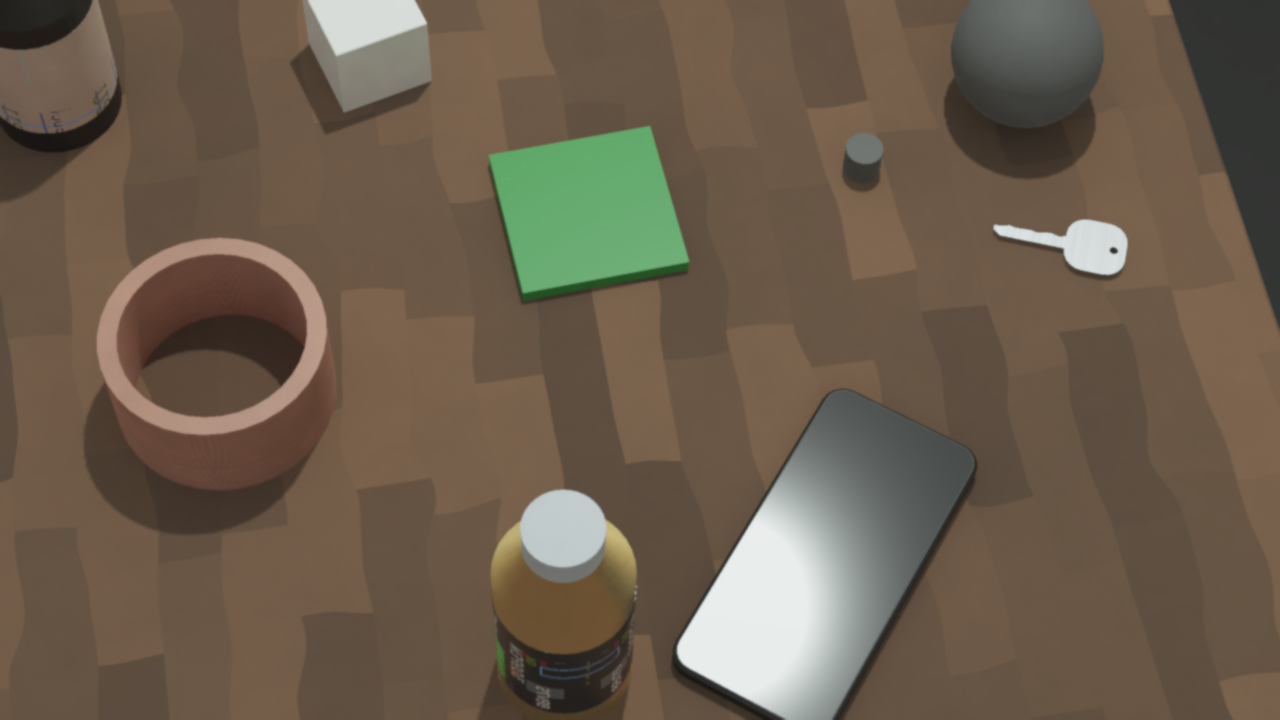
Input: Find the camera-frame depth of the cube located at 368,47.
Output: Maybe 106.5cm.
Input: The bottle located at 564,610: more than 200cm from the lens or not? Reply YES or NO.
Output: NO
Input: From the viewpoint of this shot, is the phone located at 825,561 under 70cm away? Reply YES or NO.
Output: NO
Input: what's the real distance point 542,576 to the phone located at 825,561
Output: It's about 16.0cm.
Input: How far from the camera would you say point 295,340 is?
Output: I'd say 103.7cm.
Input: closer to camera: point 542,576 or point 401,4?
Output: point 542,576
